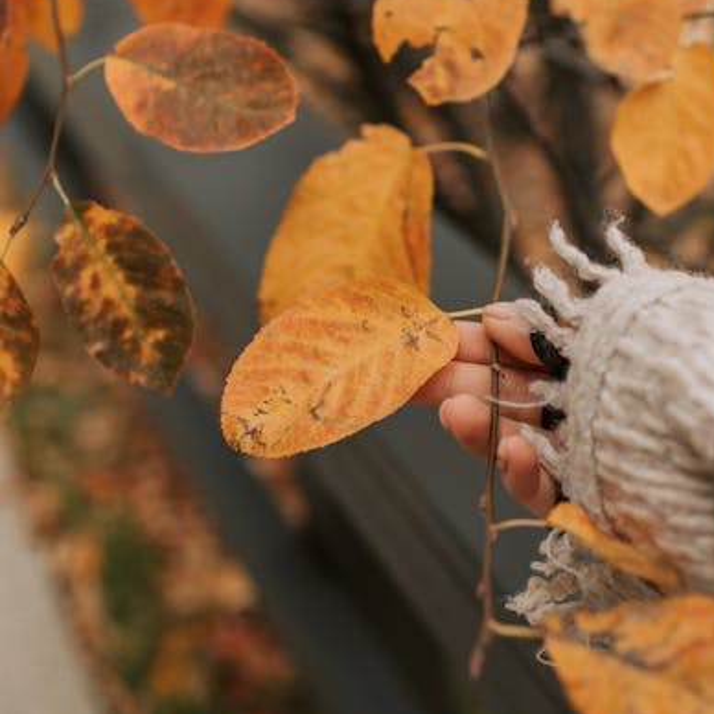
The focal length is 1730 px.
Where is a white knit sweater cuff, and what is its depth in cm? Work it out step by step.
Position in the image: (646, 400)
Edges: (613, 227), (690, 587)
Apparent size = sqrt((690 - 613)**2 + (587 - 227)**2) = 368 px
Physical size ~ 11.3 cm
Distance from the camera = focal length * physical size / apparent size = 1730 * 11.3 / 368 = 53.1 cm
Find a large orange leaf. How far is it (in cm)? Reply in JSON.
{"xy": [698, 698], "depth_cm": 44.9}
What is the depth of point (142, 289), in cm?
57.5
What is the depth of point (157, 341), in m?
0.570
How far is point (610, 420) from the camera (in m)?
0.539
